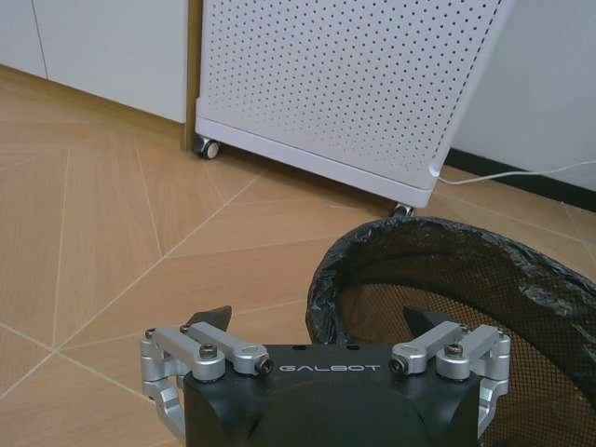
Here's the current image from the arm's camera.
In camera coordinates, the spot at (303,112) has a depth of 751mm.
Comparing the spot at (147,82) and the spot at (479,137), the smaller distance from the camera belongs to the spot at (147,82).
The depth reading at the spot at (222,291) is 553mm.
